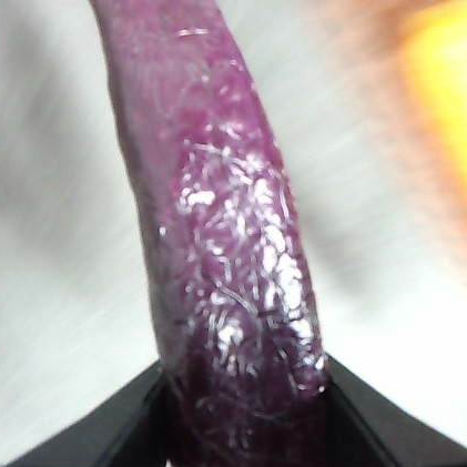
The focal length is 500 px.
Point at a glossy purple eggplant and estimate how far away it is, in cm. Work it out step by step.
Pixel: (233, 307)
Endpoints: (149, 275), (302, 249)
Span in the image = √((302 - 149)² + (275 - 249)²) = 155 px
True span ≈ 2.9 cm
Distance = focal length × true span / span in the image = 500 × 2.9 / 155 = 9.4 cm
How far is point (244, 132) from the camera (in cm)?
9.5
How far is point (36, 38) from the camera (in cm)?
30.6
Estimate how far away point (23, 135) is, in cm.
29.4
